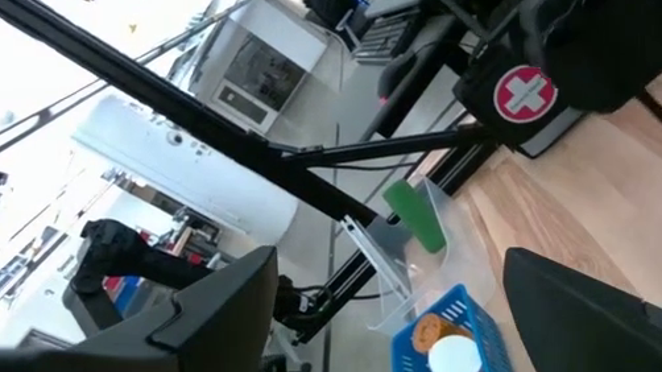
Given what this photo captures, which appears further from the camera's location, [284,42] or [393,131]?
[284,42]

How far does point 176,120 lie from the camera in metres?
0.58

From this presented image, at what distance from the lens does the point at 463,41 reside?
0.88 meters

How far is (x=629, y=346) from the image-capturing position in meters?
0.06

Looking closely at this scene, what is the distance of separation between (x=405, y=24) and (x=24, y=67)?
11.440ft

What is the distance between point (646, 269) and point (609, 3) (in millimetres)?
222

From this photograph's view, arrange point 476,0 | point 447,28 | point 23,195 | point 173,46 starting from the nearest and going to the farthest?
point 476,0 < point 447,28 < point 23,195 < point 173,46

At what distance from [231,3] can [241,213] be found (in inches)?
98.96

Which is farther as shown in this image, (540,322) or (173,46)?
(173,46)

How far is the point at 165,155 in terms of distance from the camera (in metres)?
4.02

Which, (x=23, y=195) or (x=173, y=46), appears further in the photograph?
(x=173, y=46)

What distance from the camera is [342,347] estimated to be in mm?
2385

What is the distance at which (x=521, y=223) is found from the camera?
1.550 feet

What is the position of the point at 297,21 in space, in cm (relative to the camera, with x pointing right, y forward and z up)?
(-39.8, 515.5, 197.0)

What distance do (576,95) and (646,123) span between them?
0.760 ft

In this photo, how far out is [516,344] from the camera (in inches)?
15.44

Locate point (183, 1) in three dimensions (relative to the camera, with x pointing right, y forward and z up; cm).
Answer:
(-161.9, 478.6, 203.2)

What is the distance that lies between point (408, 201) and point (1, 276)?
15.594 feet

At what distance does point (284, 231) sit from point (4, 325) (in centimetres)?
269.4

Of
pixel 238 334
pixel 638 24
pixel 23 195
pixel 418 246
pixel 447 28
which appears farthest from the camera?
pixel 23 195

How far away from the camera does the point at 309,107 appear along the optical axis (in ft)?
15.82

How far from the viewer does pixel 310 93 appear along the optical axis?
4.88m

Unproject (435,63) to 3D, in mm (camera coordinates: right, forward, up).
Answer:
(223, 899, 259)
